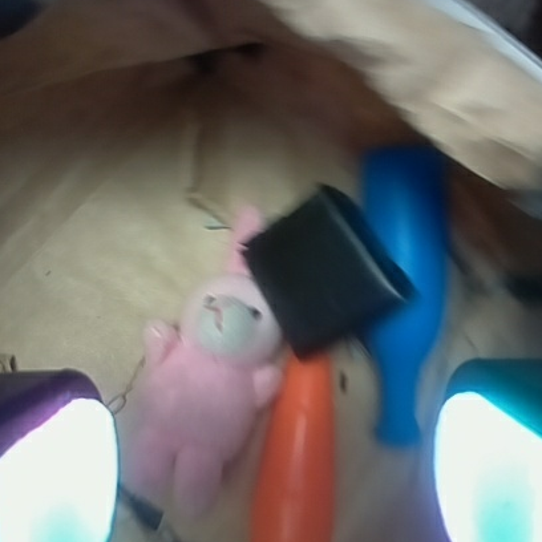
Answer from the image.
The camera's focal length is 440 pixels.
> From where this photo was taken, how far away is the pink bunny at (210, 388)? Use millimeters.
143
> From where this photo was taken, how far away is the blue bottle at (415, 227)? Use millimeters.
158
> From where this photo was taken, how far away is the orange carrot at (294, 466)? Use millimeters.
151
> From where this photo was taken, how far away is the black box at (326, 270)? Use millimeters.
144
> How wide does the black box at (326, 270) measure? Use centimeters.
4.4
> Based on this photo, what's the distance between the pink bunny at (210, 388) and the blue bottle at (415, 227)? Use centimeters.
9.1
